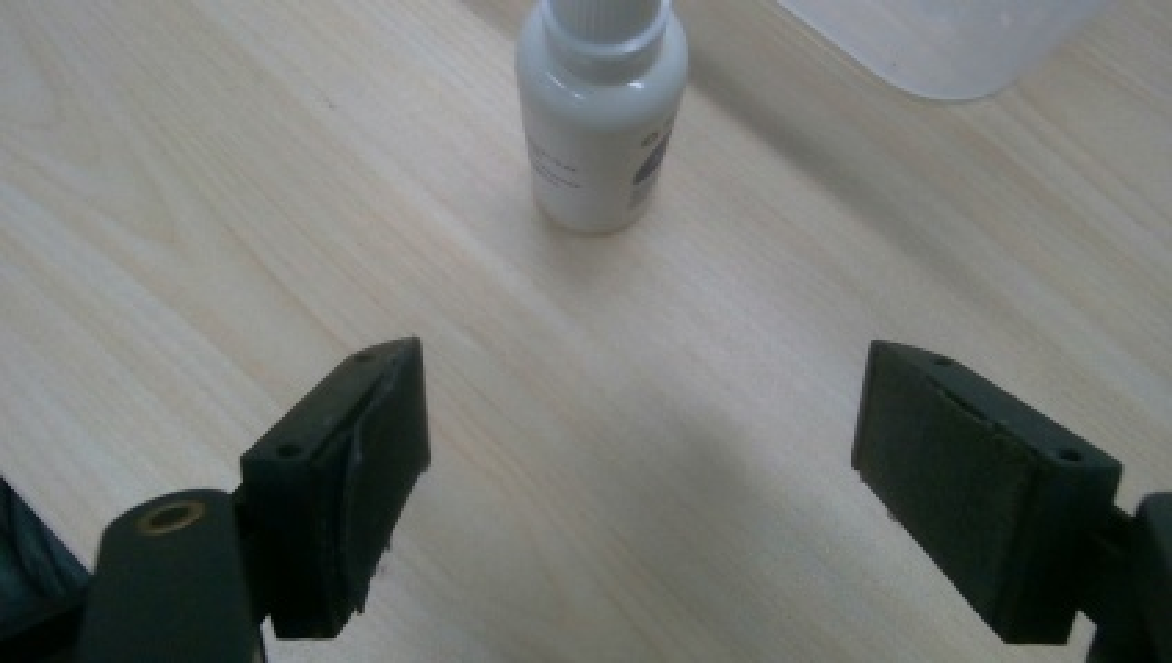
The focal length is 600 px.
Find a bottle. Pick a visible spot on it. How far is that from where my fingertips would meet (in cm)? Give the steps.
Where the fingertips would meet: at (632, 377), depth ≈ 11.2 cm
Bottle: at (601, 117), depth ≈ 10.1 cm
Ahead = object depth - fingertip depth = 10.1 - 11.2 = -1.1 cm
Right of the fingertips ≈ -0.6 cm
Down from the fingertips ≈ -4.5 cm
Total distance = sqrt(ahead^2 + right^2 + down^2) = sqrt((-1.1)^2 + (-0.6)^2 + (-4.5)^2) = 4.7 cm
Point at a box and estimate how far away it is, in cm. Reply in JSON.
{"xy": [943, 42], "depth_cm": 15.8}
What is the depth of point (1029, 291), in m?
0.146
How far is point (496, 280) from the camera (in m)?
0.145
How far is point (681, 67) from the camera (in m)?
0.102
